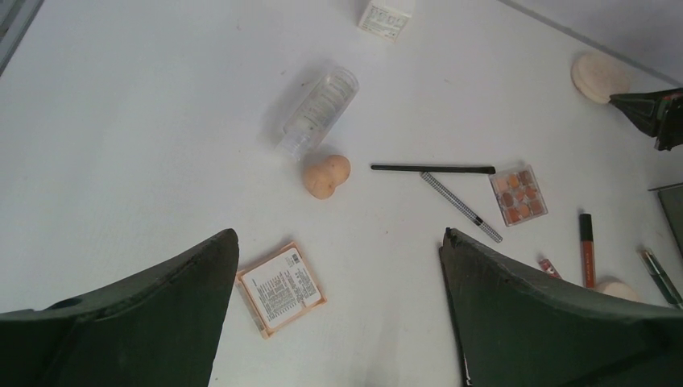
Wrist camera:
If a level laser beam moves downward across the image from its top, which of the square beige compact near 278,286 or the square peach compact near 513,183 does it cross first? the square peach compact
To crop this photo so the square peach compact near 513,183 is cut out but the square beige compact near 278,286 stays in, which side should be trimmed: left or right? right
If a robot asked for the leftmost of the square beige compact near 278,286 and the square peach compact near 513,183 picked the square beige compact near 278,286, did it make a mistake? no
